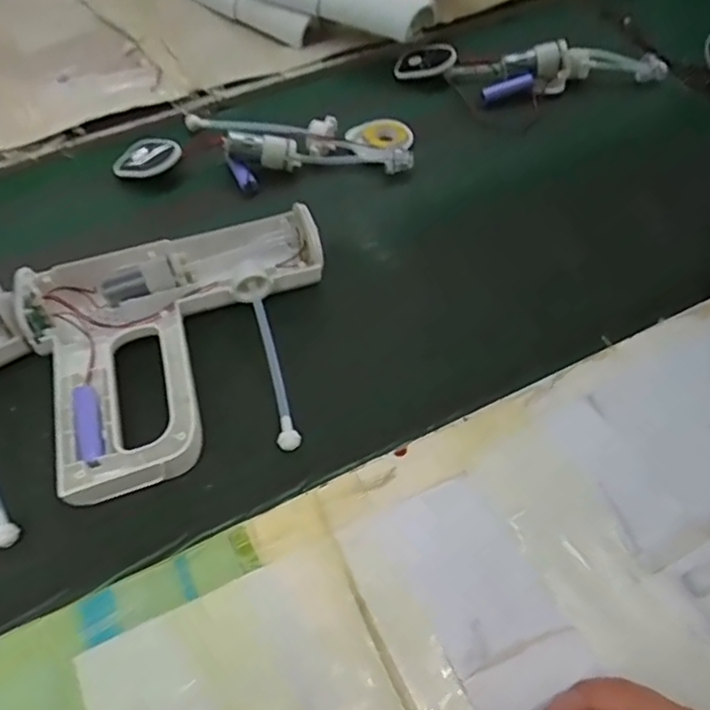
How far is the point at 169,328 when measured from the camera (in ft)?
1.44

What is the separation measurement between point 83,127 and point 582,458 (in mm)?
513

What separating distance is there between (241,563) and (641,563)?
0.22 meters

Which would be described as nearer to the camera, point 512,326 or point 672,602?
point 672,602

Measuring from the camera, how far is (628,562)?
35.5 cm

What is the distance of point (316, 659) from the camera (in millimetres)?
330

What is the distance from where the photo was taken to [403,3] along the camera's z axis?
0.63 m

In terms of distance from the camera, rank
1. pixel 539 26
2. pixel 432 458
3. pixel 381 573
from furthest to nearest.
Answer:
pixel 539 26
pixel 432 458
pixel 381 573

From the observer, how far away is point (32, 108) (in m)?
0.62

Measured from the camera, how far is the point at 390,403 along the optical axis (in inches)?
24.32

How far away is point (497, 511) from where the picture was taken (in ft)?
1.21

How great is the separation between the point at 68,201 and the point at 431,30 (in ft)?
1.33

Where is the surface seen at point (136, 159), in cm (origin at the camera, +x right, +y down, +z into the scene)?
(-19.2, -17.1, 56.4)

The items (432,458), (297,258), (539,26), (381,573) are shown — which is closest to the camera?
(381,573)

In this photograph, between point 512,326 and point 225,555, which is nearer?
point 225,555

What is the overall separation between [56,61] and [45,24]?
0.06 m

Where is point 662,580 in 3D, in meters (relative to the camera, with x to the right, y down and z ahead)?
(0.165, 0.121, 0.352)

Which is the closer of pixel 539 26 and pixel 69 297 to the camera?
pixel 69 297

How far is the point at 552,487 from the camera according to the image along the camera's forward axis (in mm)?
374

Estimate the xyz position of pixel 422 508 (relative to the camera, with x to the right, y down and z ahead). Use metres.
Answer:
(0.039, 0.089, 0.376)

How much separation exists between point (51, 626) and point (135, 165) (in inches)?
15.16

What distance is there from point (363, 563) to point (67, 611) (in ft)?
0.54

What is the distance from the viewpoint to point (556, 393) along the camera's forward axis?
42.3 centimetres
